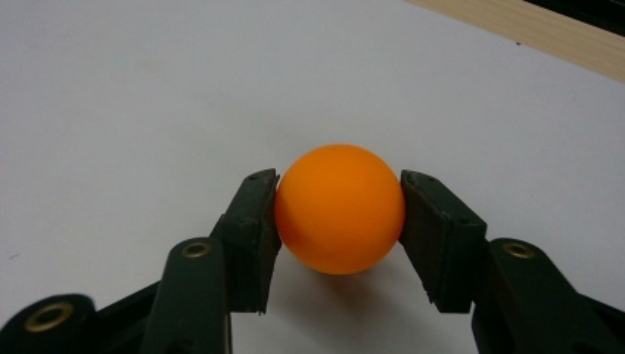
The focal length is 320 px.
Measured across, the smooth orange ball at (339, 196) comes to 3.3 centimetres.
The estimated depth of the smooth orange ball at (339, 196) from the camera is 7.6 centimetres.
